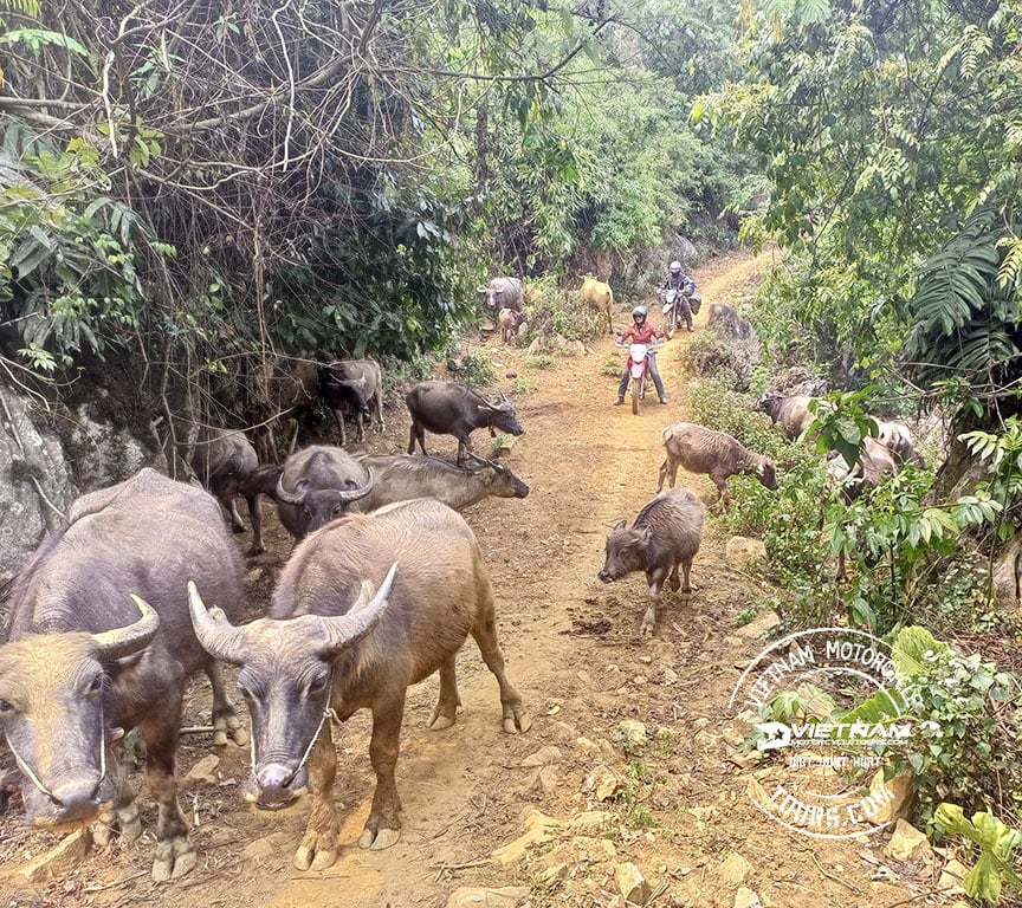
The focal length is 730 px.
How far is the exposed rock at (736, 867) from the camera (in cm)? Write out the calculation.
Endpoints: (722, 860), (748, 880)
Physical span ≈ 15.5 cm
Span in pixels = √((748 - 722)² + (880 - 860)²) = 33 px
Depth = focal length · physical span / span in pixels = 730 · 15.5 / 33 = 342.9 cm
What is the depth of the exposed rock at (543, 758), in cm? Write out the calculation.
Endpoints: (519, 764), (561, 754)
Physical span ≈ 28.6 cm
Span in pixels = √((561 - 519)² + (764 - 754)²) = 43 px
Depth = focal length · physical span / span in pixels = 730 · 28.6 / 43 = 485.5 cm
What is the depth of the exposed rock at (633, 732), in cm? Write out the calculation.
Endpoints: (619, 734), (649, 734)
Physical span ≈ 20.1 cm
Span in pixels = 649 - 619 = 30 px
Depth = focal length · physical span / span in pixels = 730 · 20.1 / 30 = 489.1 cm
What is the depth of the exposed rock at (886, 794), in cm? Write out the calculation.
Endpoints: (881, 768), (881, 826)
Physical span ≈ 29.4 cm
Span in pixels = 826 - 768 = 58 px
Depth = focal length · physical span / span in pixels = 730 · 29.4 / 58 = 370.0 cm
